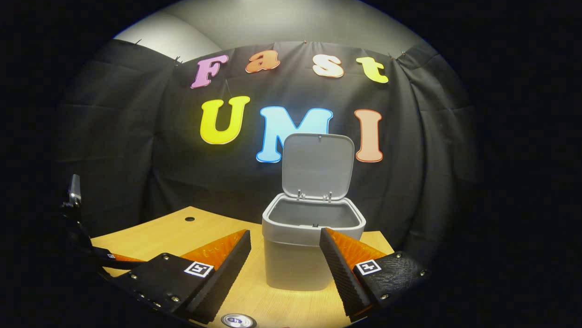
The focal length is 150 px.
Of the spot at pixel 171,131 and the grey plastic desktop bin seen at 313,247, the more remote from the camera is the spot at pixel 171,131.
Of the spot at pixel 272,100 and the spot at pixel 288,279, the more remote from the camera is the spot at pixel 272,100.
Of the spot at pixel 310,130 and the spot at pixel 333,201, the more remote from the camera is the spot at pixel 310,130.
Of the spot at pixel 351,180 and the spot at pixel 298,273, the more remote from the camera is the spot at pixel 351,180.
As the crow flies, the spot at pixel 171,131 to the grey plastic desktop bin seen at 313,247 is 1007 millimeters.
Measured in 3D, the distance from the spot at pixel 351,180 to the spot at pixel 310,130 is 331 millimeters.
A straight line from the spot at pixel 288,279 to the spot at pixel 333,201 would be 266 millimeters long.
